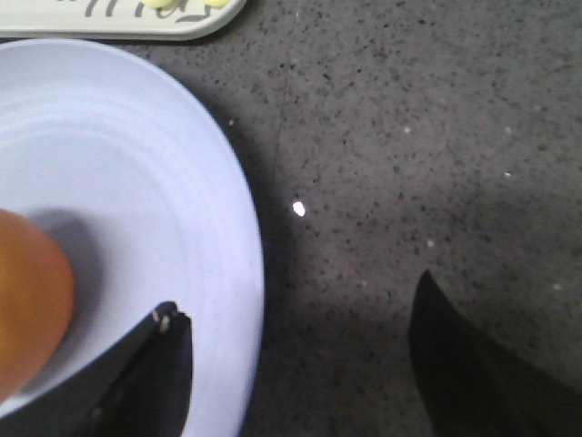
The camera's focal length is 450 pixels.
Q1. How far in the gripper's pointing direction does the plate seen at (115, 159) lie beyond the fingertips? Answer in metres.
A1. ~0.101 metres

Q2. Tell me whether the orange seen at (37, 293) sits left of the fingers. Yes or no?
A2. yes

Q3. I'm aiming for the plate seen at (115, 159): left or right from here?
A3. left

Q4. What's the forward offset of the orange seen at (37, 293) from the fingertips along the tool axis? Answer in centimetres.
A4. ~3.9 centimetres

